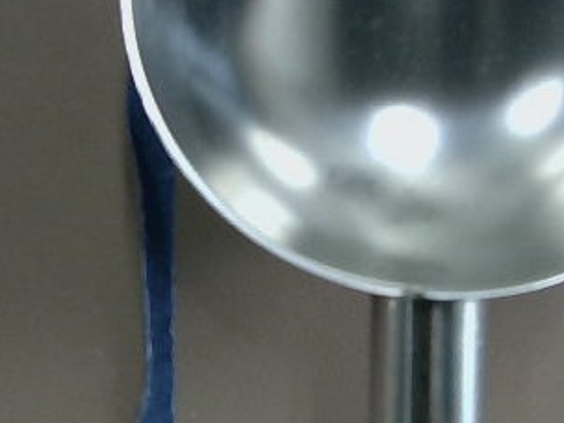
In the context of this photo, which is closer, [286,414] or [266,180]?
[266,180]

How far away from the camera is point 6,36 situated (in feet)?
0.56

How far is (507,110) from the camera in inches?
6.21

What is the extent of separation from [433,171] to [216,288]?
0.06m

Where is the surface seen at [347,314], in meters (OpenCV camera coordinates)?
(0.014, 0.022, 0.184)

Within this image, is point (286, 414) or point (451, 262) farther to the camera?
point (286, 414)

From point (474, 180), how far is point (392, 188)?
15mm

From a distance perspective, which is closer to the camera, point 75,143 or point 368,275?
point 368,275

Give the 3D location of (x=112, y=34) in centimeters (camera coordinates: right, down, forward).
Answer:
(-3.4, -3.6, 17.2)

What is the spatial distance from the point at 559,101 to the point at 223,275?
76mm

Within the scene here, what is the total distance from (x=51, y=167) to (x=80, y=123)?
0.01 meters

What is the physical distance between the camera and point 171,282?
182mm

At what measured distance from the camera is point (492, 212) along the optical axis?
6.04 inches

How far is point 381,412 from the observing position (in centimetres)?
16.2

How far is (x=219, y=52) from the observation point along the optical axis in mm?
154

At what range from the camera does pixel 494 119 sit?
0.16m

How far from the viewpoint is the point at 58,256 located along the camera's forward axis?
7.13 inches

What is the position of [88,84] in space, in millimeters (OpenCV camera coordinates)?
(-39, -26, 174)

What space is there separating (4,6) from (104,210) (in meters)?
0.05

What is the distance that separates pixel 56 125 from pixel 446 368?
9.1 centimetres

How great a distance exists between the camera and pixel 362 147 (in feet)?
0.52
